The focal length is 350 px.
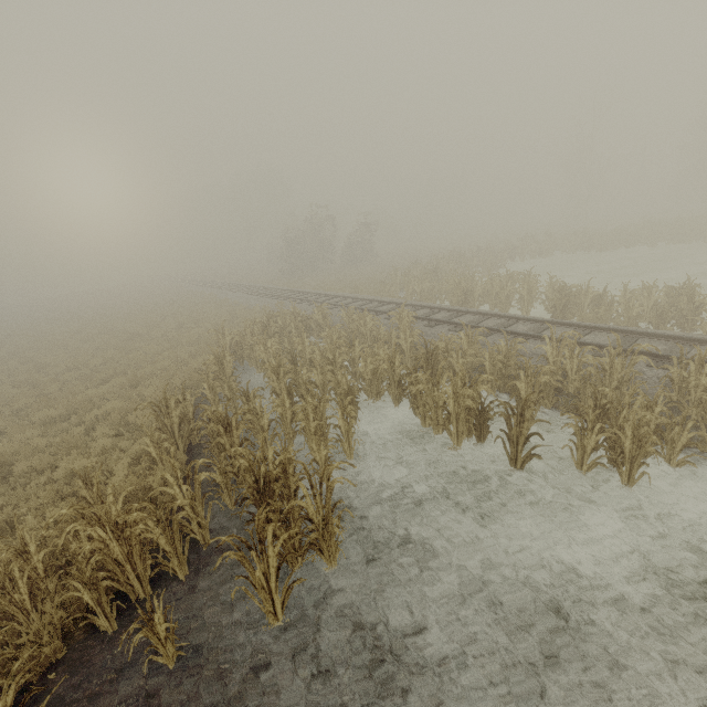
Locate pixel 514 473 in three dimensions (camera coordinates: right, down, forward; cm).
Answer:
(320, 239, 704)

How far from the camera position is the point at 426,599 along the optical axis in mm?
4988

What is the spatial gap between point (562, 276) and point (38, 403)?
95.6 ft

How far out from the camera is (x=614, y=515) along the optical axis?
19.5 ft

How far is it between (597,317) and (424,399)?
378 inches

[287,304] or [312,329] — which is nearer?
[312,329]

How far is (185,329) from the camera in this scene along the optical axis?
69.3ft

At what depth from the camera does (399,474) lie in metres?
7.49

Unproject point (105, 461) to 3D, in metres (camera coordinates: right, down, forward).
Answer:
(-6.39, 2.77, 9.10)

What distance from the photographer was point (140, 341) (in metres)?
20.0

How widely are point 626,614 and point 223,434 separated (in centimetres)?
689

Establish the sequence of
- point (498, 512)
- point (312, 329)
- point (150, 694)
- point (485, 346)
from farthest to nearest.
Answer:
point (312, 329), point (485, 346), point (498, 512), point (150, 694)

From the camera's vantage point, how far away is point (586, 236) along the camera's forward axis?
30016mm

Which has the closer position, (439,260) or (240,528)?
(240,528)

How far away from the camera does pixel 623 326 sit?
1210 centimetres

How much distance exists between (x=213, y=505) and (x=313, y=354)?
6055 millimetres

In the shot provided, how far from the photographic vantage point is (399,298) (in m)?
22.3

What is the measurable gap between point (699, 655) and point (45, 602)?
28.1ft

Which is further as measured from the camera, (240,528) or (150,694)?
(240,528)

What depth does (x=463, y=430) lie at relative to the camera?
8102mm

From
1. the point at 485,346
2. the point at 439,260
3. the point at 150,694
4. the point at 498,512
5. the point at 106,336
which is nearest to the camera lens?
the point at 150,694

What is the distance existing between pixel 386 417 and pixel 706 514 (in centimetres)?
634
